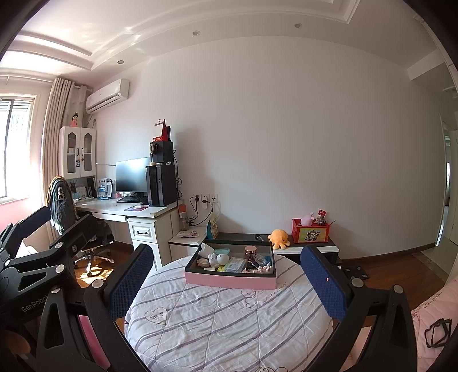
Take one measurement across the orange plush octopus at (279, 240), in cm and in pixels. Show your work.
True size ≈ 18.3 cm
Endpoints: (274, 229), (284, 249)
Size in pixels = √((284 − 274)² + (249 − 229)²) = 22 px
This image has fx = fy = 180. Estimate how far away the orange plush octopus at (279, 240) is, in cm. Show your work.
Depth = focal length × true size ÷ size in pixels = 180 × 18.3 ÷ 22 = 149.7 cm
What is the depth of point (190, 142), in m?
1.716
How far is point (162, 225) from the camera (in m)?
1.405
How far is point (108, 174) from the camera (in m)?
2.025
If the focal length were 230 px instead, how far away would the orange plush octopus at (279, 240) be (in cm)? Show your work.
Depth = focal length × true size ÷ size in pixels = 230 × 18.3 ÷ 22 = 191.3 cm
